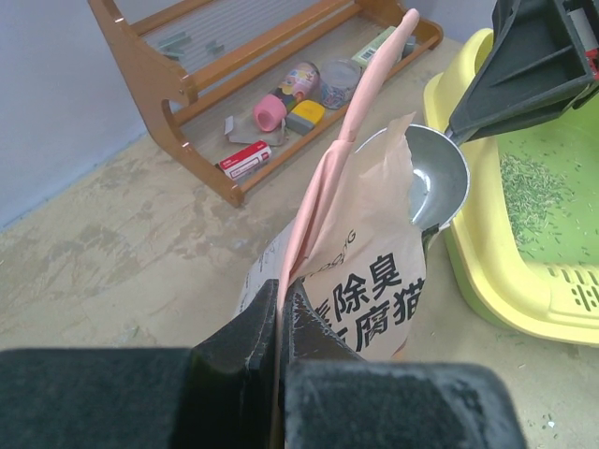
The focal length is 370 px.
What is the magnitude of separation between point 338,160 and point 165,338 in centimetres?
32.2

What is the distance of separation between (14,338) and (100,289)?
92 millimetres

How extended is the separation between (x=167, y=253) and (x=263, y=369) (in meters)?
0.39

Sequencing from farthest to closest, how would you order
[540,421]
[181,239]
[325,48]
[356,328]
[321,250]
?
[325,48] → [181,239] → [540,421] → [356,328] → [321,250]

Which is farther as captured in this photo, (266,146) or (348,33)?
(348,33)

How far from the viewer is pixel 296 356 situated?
7.7cm

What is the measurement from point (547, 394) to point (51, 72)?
63.5 cm

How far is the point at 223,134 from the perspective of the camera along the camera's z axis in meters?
0.53

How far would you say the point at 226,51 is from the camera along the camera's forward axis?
1.293 feet

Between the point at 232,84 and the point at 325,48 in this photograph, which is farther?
the point at 325,48

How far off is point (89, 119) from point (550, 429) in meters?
0.63

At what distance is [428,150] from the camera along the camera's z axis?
26.1 cm

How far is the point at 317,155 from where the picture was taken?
516 millimetres

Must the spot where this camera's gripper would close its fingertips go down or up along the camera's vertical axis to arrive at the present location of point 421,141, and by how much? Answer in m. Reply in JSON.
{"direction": "up", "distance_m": 0.086}

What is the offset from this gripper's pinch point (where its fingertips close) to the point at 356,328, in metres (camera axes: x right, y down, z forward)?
(0.036, 0.030, 0.049)

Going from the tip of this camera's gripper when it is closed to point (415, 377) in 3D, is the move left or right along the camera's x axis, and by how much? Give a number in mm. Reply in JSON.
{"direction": "right", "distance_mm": 19}

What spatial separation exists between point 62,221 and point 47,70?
0.18m

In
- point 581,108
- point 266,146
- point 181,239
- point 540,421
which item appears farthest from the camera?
point 581,108

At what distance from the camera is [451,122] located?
246mm

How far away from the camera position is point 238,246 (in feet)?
1.43

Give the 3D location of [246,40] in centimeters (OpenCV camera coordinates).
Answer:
(-6.5, -21.0, 40.6)

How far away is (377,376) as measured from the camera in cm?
3.4

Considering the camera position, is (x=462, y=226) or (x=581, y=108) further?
(x=581, y=108)

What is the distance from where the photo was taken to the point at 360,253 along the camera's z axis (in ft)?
0.61

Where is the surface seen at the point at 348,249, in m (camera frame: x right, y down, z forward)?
(0.021, 0.010, 0.176)

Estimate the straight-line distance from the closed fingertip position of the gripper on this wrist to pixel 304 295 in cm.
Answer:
2.1

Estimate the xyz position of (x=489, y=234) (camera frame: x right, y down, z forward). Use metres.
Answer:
(0.167, 0.006, 0.325)
